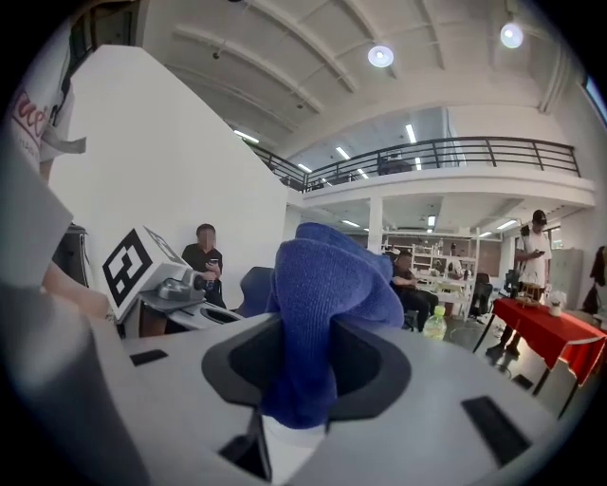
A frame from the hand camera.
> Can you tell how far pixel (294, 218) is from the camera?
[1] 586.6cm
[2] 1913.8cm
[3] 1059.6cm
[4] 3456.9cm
[1] 586.6cm
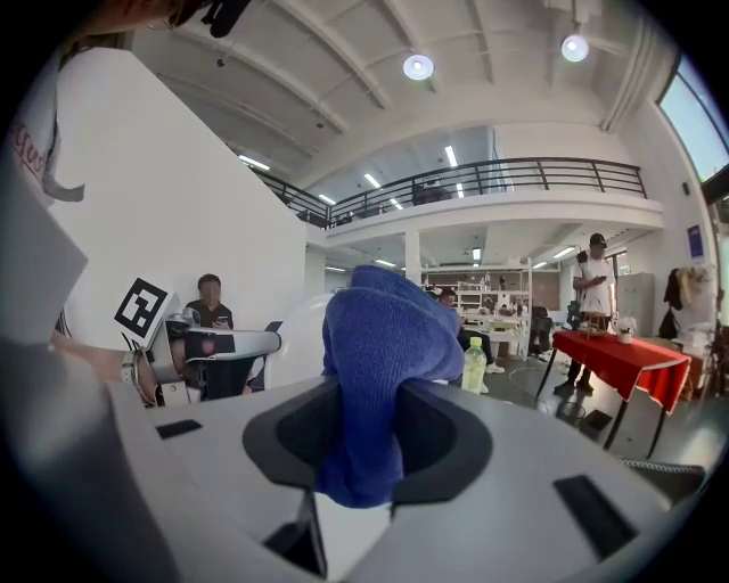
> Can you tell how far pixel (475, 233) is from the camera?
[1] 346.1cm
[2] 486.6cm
[1] 346.1cm
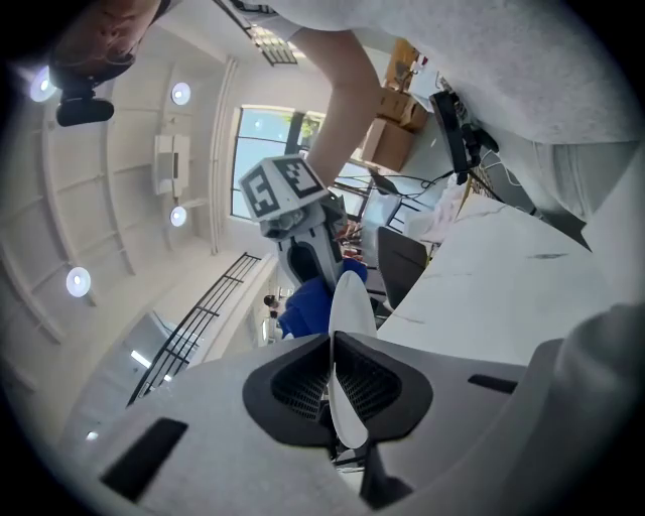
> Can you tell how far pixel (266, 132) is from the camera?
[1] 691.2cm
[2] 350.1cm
[2] 350.1cm
